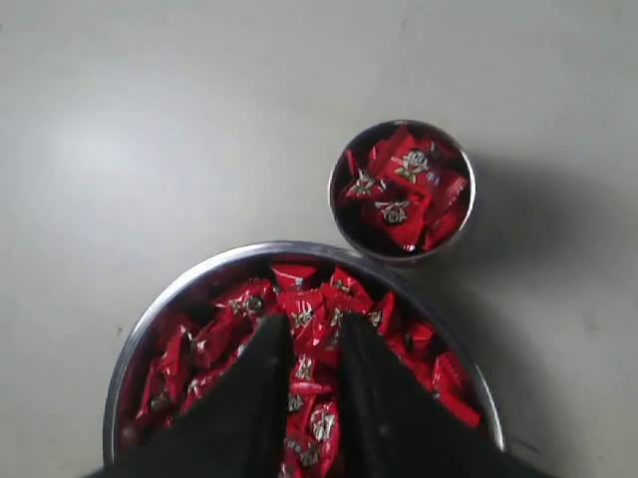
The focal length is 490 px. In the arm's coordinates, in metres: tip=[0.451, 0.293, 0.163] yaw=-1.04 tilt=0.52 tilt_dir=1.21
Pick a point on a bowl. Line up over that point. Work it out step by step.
Bowl: pixel (364, 238)
Spot straight below the gripper: (405, 291)
Error right in the image ≈ -0.014 m
Error up in the image ≈ 0.028 m
Image right, in the arm's axes = (cos(yaw), sin(yaw)) = (cos(-1.04), sin(-1.04)) = (0.506, -0.862)
Image up, in the arm's axes = (-sin(yaw), cos(yaw)) = (0.862, 0.506)
Move = error right * image right + error up * image up = -0.014 * (0.506, -0.862) + 0.028 * (0.862, 0.506) = (0.017, 0.026) m
Goal = tip + move = (0.451, 0.293) + (0.017, 0.026) = (0.468, 0.319) m
Length of the move = sqrt(0.017^2 + 0.026^2) = 0.031 m
Lined up already (within 0.02 m)? 0.031 >= 0.02, so no
